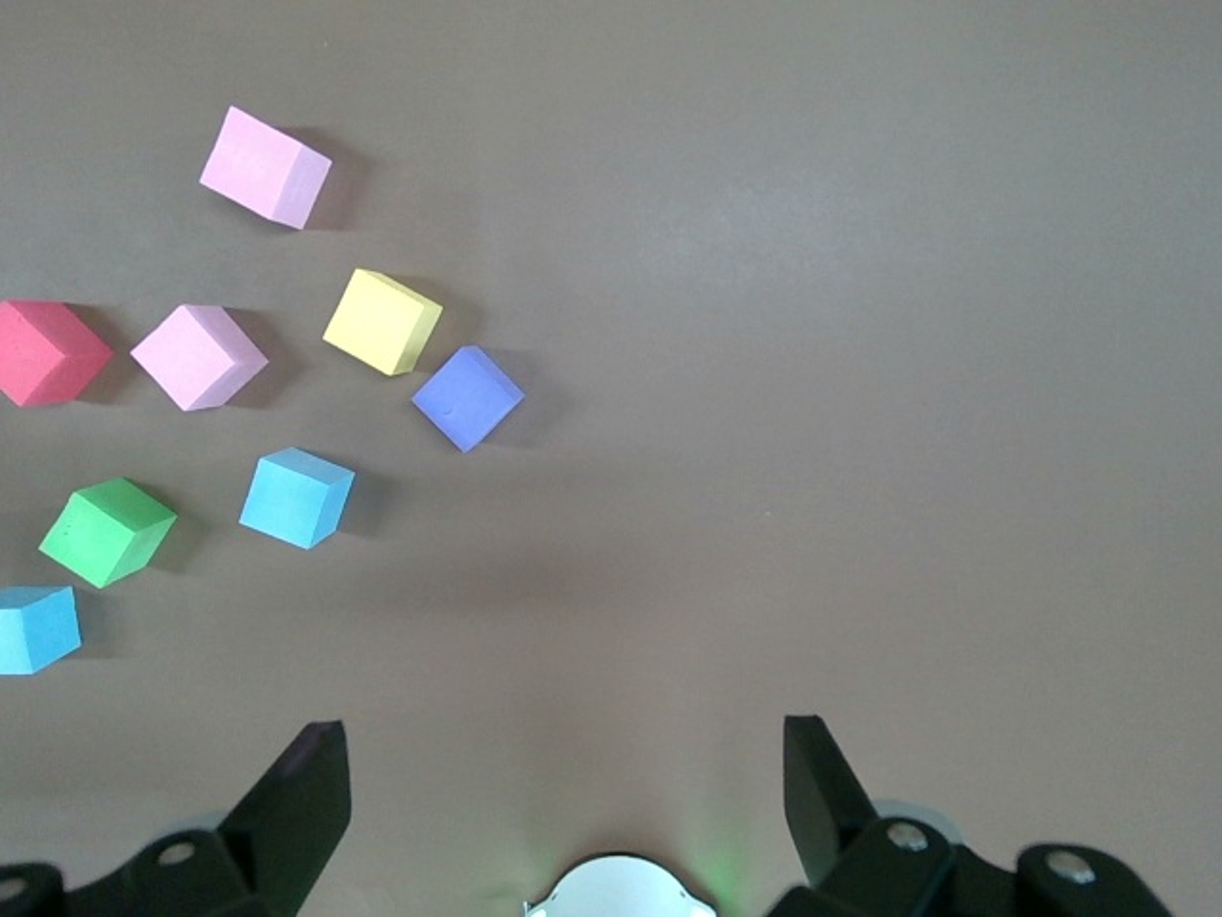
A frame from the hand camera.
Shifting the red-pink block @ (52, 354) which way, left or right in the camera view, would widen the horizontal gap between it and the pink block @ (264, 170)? left
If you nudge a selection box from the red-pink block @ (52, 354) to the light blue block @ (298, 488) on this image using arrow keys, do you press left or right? right
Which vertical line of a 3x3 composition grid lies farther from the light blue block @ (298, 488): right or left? right
